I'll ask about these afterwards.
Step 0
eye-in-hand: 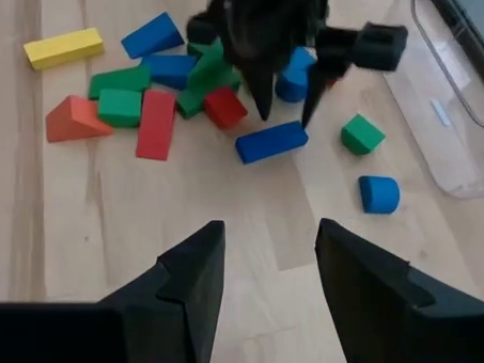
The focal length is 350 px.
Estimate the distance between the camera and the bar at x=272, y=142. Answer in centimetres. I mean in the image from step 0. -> 34.6 centimetres
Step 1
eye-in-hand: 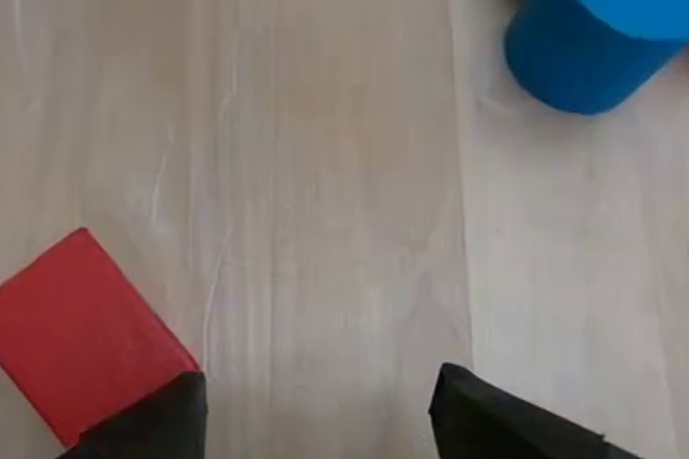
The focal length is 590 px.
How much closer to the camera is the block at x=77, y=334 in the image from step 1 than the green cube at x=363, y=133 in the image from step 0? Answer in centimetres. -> 24.7 centimetres
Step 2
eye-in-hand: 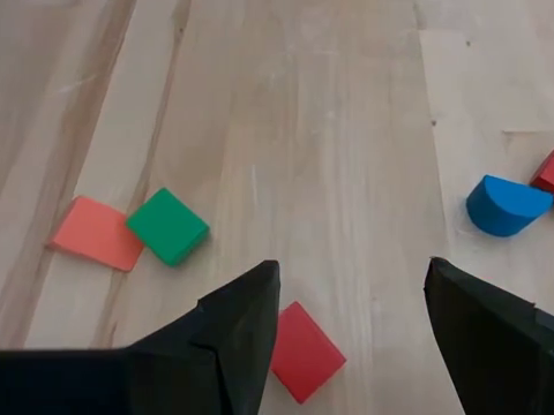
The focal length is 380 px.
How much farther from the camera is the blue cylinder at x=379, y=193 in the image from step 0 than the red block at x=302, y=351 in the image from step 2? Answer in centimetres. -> 15.5 centimetres
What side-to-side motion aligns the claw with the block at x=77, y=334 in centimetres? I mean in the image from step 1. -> Left by 4.8 centimetres
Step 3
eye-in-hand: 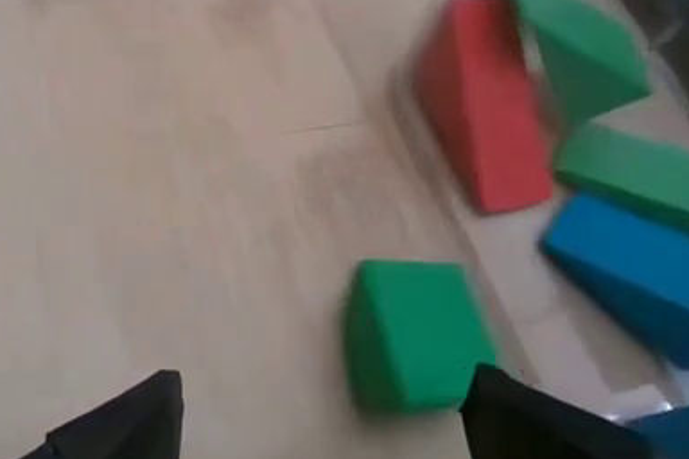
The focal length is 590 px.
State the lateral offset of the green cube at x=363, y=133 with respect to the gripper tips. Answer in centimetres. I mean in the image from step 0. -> Right by 11.3 centimetres
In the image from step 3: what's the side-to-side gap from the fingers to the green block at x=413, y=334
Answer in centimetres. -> Right by 2.2 centimetres
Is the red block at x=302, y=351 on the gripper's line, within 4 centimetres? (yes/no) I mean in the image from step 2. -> No
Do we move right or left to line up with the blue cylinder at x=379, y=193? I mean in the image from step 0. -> Right
